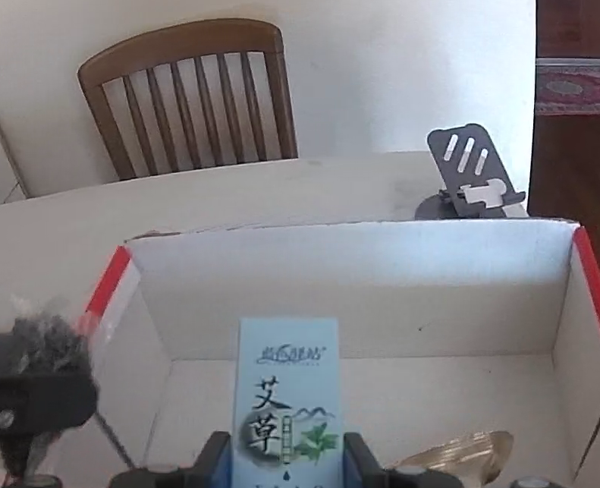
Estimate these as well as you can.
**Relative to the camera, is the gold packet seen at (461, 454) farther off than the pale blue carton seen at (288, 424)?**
yep

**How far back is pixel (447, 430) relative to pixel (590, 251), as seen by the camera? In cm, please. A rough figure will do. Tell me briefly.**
5 centimetres.

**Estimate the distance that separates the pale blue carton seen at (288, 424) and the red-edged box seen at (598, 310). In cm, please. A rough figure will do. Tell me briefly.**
Around 19 centimetres, point to point.

